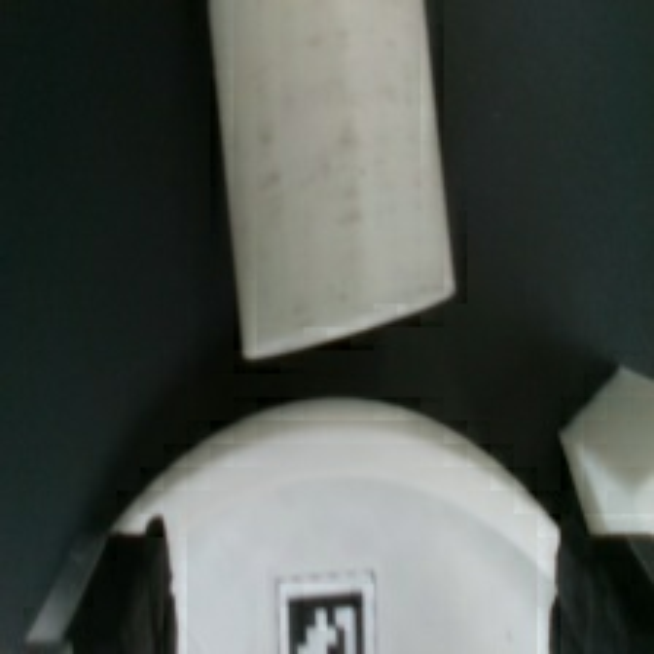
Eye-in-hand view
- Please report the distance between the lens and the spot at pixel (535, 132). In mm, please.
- I'd estimate 121 millimetres.
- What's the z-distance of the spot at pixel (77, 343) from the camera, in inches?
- Depth: 4.6 inches.
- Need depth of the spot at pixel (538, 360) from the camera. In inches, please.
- It's about 4.9 inches away.
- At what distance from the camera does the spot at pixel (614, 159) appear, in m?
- Roughly 0.122 metres.
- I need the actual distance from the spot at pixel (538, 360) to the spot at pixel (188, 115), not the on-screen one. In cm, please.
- Roughly 9.8 centimetres in a straight line.
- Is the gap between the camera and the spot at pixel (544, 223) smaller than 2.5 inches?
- No.
